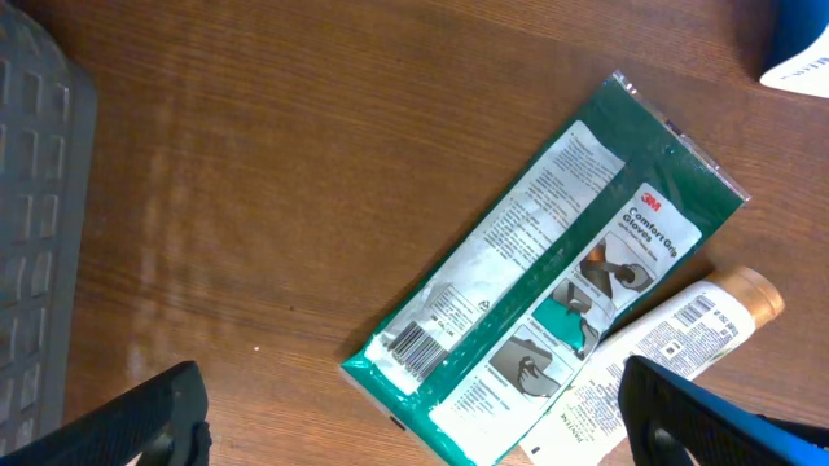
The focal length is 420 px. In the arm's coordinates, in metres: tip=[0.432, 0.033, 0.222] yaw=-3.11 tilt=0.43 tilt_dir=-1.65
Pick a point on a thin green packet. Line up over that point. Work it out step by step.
Thin green packet: pixel (619, 198)
Where the gripper would land: (399, 267)
Gap right in the image ≈ 0.167 m
Gap up in the image ≈ 0.055 m
Image right, in the arm's axes = (cos(yaw), sin(yaw)) = (cos(-3.11), sin(-3.11)) = (-1.000, -0.032)
Image up, in the arm's axes = (-sin(yaw), cos(yaw)) = (0.032, -1.000)
Move = gap right × image right + gap up × image up = 0.167 × (-1.000, -0.032) + 0.055 × (0.032, -1.000) = (-0.165, -0.060) m
Target = tip + move = (0.432, 0.033) + (-0.165, -0.060) = (0.267, -0.027) m
Distance to move = √((-0.165)² + (-0.060)²) = 0.176 m
Lined up before moving (within 0.02 m)? 0.176 ≥ 0.02, so no
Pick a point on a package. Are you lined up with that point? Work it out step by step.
Package: pixel (692, 330)
Where the gripper would land: (399, 267)
Gap right in the image ≈ 0.215 m
Gap up in the image ≈ -0.042 m
Image right, in the arm's axes = (cos(yaw), sin(yaw)) = (cos(-3.11), sin(-3.11)) = (-1.000, -0.032)
Image up, in the arm's axes = (-sin(yaw), cos(yaw)) = (0.032, -1.000)
Move = gap right × image right + gap up × image up = 0.215 × (-1.000, -0.032) + (-0.042) × (0.032, -1.000) = (-0.216, 0.035) m
Target = tip + move = (0.432, 0.033) + (-0.216, 0.035) = (0.216, 0.068) m
Distance to move = √((-0.216)² + 0.035²) = 0.219 m
Lined up (within 0.02 m)? 0.219 ≥ 0.02, so no
